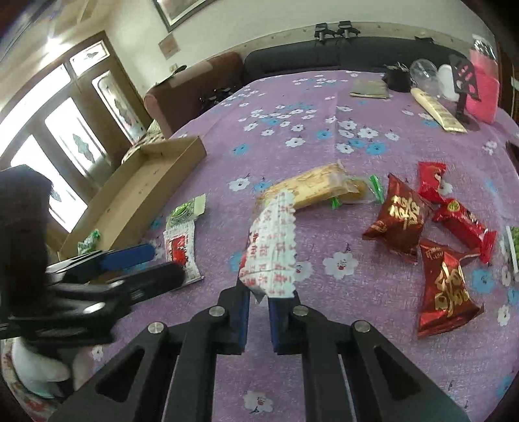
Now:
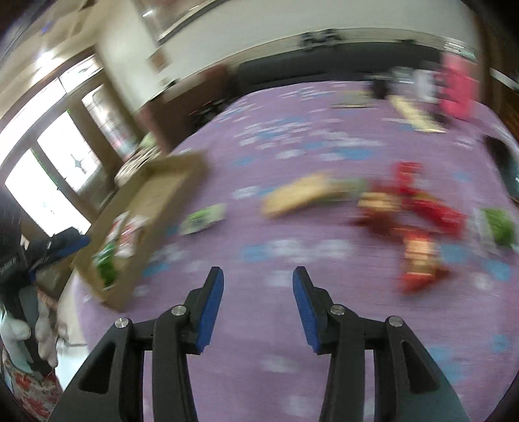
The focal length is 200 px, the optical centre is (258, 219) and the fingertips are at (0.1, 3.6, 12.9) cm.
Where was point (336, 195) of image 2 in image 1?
[344, 195]
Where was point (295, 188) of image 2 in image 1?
[296, 183]
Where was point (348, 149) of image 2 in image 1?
[360, 142]
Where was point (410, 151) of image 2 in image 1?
[430, 150]
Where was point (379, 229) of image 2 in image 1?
[396, 244]
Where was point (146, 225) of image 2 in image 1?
[131, 214]
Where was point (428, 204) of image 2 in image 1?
[457, 217]
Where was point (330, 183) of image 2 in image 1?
[337, 179]
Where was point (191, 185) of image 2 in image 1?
[183, 173]
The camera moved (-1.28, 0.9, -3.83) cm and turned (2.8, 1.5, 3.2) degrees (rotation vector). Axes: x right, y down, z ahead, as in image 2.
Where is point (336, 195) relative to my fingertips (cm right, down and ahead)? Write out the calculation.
Same point in image 1: (344, 195)
Lens distortion: small
With the camera's turn undone = (344, 195) rotated by (-2.8, -1.5, -3.2) degrees = (336, 201)
Disparity in y = 201 - 195 = 6 px, too small to triangulate
Depth ~ 19.6 cm
Right of the camera ~ 8.1 cm
Down from the camera ~ -2.5 cm
Offset = (right, down, depth) - fingertips = (8.1, -2.5, 19.6) - (0.1, 3.6, 12.9) = (8.0, -6.1, 6.7) cm
Between the fingers? no
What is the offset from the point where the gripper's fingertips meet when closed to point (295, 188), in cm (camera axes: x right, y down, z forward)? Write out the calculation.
Same point in image 1: (296, 183)
Lens distortion: small
With the camera's turn undone = (296, 183) rotated by (-2.8, -1.5, -3.2) degrees = (289, 191)
Disparity in x = 289 - 295 = -6 px, too small to triangulate
Depth ~ 21.9 cm
Right of the camera = (x - centre x) * depth / focal length = (295 - 258) * 21.9 / 200 = 4.1 cm
Down from the camera = (y - centre y) * depth / focal length = (188 - 219) * 21.9 / 200 = -3.4 cm
Offset = (right, down, depth) - fingertips = (4.1, -3.4, 21.9) - (0.1, 3.6, 12.9) = (4.0, -7.0, 9.0) cm
Between the fingers? no
